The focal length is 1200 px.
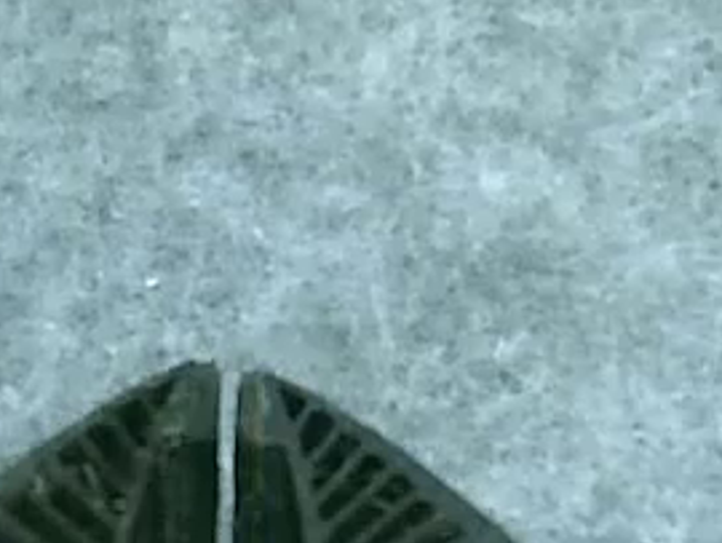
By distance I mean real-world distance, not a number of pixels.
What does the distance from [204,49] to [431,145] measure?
0.098 ft

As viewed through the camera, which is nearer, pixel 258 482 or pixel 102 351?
pixel 258 482

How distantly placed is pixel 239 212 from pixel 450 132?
27 millimetres

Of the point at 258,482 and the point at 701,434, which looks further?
the point at 701,434

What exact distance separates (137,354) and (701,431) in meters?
0.064

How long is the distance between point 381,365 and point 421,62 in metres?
0.036

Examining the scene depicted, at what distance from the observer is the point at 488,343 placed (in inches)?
5.50

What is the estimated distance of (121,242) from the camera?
5.61 inches

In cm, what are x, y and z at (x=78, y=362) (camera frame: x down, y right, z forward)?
(1.1, -3.3, 14.2)

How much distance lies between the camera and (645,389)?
5.46 inches

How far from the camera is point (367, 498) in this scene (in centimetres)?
10.7

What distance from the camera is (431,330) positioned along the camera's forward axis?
0.140 meters

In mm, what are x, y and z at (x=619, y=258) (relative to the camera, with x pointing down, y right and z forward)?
(-2, 29, 140)

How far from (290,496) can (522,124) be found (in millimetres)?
54

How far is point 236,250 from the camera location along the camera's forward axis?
0.142 metres

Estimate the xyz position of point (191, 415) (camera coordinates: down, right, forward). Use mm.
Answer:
(13, -16, 114)

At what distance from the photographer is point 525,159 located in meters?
0.141

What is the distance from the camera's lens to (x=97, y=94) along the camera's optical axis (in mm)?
144

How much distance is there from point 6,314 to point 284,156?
38 millimetres

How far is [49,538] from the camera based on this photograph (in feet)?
0.329
